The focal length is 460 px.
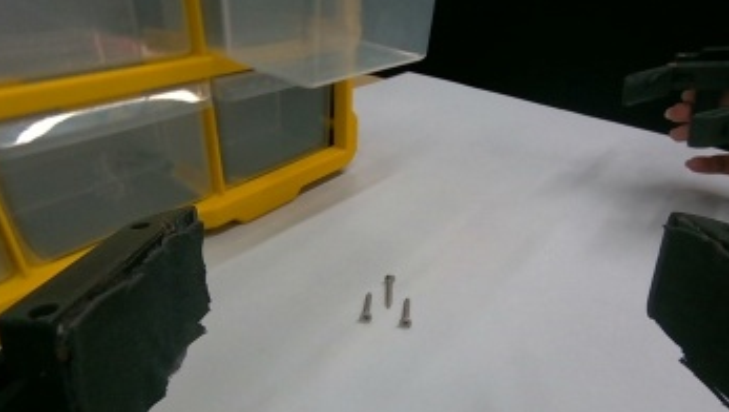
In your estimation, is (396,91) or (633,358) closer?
(633,358)

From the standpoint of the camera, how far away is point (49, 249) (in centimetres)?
25.3

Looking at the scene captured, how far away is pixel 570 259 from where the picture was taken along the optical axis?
12.48 inches

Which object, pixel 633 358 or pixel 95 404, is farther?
pixel 633 358

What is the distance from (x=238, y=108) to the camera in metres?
0.313

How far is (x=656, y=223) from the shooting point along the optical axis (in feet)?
1.178

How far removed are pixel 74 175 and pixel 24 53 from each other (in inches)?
2.47

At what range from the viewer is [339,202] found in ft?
1.220

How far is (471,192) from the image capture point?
0.397m

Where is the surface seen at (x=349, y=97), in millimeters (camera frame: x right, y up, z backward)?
(-12, 91, -384)

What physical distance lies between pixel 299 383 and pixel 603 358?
163mm

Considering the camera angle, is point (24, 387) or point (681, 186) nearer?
point (24, 387)

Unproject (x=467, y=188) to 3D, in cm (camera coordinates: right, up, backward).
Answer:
(9.2, 1.6, -40.4)

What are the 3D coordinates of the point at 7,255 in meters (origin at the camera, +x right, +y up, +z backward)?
(-0.180, -0.025, -0.237)

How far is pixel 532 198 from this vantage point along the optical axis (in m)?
0.390

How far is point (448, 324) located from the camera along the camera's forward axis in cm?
25.9

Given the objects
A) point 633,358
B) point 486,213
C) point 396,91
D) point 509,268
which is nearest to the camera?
point 633,358

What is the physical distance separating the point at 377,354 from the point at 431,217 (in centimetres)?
14.5

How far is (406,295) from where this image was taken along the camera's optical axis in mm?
281

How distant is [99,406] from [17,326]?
1.5cm

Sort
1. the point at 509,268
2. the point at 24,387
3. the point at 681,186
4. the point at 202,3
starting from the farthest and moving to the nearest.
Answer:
the point at 681,186
the point at 509,268
the point at 202,3
the point at 24,387

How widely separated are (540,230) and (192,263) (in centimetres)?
30.9

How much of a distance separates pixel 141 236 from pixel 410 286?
222 millimetres
